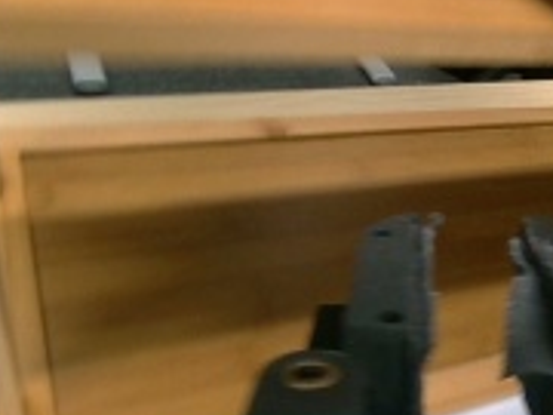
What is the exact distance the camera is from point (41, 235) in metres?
0.34

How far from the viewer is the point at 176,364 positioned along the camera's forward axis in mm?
294

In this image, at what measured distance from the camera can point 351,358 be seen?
76 mm

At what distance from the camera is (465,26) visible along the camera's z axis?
14.9 cm

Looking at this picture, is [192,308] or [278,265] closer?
[192,308]

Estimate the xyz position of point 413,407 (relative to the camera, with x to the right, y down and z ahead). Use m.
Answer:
(0.017, 0.025, 0.081)

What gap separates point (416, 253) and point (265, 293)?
23.3 cm

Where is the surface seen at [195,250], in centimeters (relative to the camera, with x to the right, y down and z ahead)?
(-3.9, 2.2, 34.8)

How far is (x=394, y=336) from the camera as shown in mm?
80

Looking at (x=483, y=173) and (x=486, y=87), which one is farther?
(x=486, y=87)

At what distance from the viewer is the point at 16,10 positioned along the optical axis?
4.66 inches

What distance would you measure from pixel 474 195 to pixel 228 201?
0.16 meters

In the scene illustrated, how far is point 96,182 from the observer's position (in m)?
0.38

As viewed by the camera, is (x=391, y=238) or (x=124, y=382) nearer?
(x=391, y=238)

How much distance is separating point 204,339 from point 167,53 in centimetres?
19.6

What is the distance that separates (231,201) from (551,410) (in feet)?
1.02

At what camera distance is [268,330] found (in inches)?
12.36

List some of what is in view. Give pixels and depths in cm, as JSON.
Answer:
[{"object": "bottom shelf", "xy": [222, 241], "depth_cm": 35.6}]
